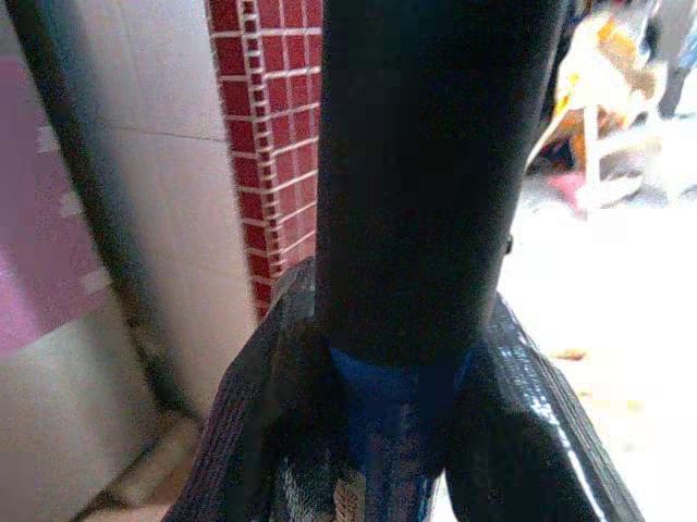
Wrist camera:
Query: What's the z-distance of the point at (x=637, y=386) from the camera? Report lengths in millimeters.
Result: Maybe 1069mm.
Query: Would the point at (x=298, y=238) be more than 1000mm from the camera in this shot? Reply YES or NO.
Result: NO
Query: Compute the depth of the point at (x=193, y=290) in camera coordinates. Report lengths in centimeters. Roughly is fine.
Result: Somewhere near 82cm.
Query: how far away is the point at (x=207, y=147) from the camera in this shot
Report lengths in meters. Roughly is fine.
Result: It's about 0.63m away.
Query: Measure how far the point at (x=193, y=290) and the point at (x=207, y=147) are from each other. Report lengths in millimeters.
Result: About 304mm, straight-line.
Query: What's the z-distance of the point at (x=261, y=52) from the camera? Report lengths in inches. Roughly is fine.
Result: Approximately 21in.
